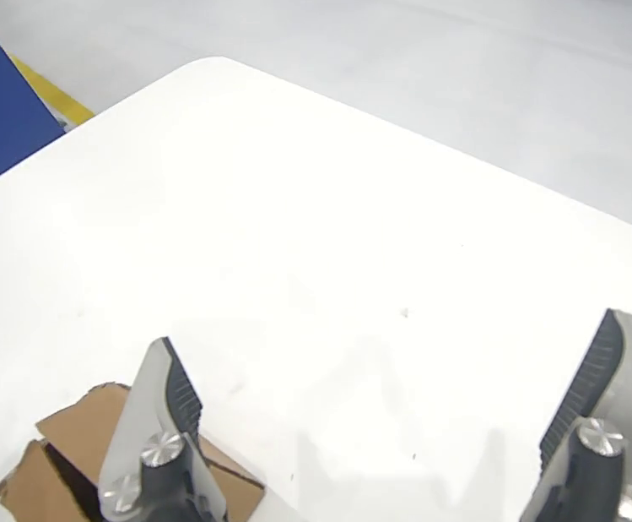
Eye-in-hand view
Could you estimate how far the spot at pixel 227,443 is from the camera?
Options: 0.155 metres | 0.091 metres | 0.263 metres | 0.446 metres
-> 0.263 metres
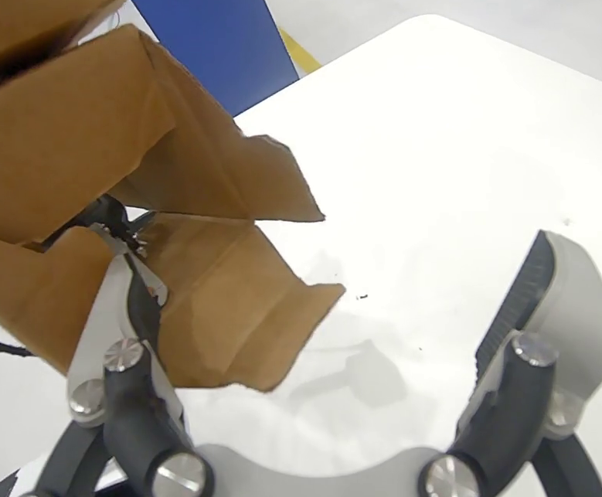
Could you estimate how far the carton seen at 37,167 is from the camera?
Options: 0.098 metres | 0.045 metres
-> 0.098 metres
